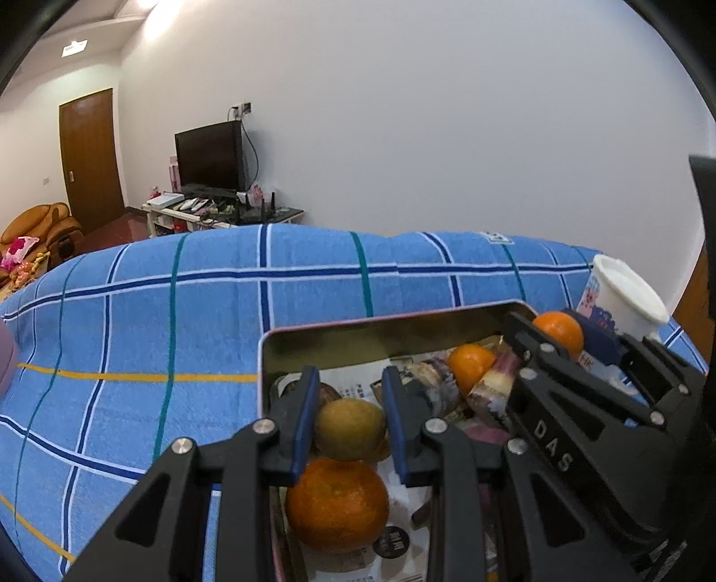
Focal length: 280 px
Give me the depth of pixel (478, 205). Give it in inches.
38.4

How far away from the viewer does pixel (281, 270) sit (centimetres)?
20.6

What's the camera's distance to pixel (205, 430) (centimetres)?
14.2

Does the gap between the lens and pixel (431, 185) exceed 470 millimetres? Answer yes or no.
Yes

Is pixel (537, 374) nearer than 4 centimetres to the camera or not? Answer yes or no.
No

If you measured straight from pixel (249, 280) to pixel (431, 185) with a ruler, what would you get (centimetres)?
105.7

